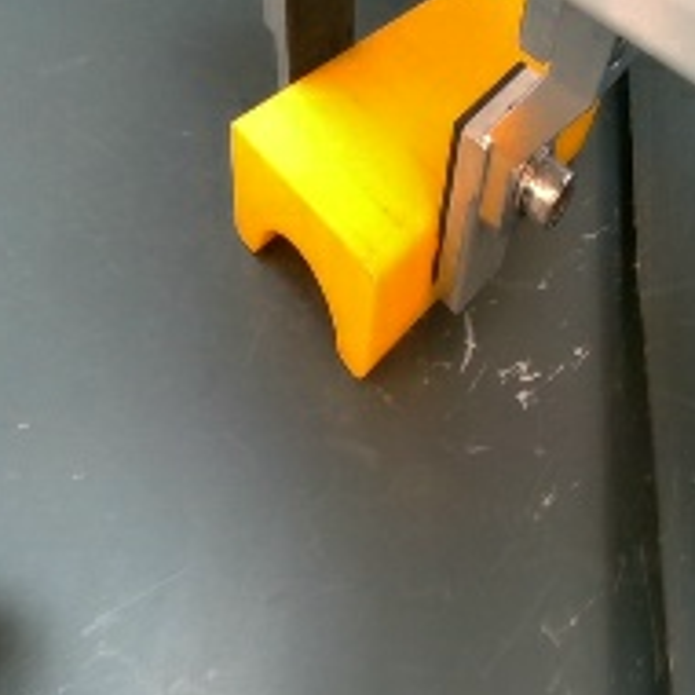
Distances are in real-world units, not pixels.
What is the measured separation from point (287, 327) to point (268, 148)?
3.4 cm

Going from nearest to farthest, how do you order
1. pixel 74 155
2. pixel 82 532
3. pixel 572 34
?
pixel 572 34, pixel 82 532, pixel 74 155

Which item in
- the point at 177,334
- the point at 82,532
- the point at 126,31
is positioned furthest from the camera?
the point at 126,31

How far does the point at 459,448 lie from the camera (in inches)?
5.12

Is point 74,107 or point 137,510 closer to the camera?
point 137,510

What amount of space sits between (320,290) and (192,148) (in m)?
0.054

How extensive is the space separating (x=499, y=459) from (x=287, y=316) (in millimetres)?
56

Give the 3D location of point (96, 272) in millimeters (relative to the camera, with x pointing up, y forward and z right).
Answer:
(14, 142, -63)

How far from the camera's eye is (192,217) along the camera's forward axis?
6.04 inches

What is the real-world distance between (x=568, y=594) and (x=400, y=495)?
3.7cm

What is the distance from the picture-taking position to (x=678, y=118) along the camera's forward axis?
0.525 feet

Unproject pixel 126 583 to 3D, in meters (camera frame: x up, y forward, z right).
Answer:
(-0.034, 0.111, -0.042)

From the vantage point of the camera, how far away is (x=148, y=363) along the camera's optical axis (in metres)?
0.132

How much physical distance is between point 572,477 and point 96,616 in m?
0.101

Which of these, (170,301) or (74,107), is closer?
(170,301)

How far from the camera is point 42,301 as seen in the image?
0.137 meters

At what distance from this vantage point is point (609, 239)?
0.164 m

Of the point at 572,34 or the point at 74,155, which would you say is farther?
the point at 74,155

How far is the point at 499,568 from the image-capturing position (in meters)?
0.119

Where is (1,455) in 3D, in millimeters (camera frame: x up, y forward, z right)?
(-17, 119, -72)

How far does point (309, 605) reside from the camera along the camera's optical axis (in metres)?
0.112

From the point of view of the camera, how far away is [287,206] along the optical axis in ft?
0.405

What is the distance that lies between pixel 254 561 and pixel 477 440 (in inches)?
2.09
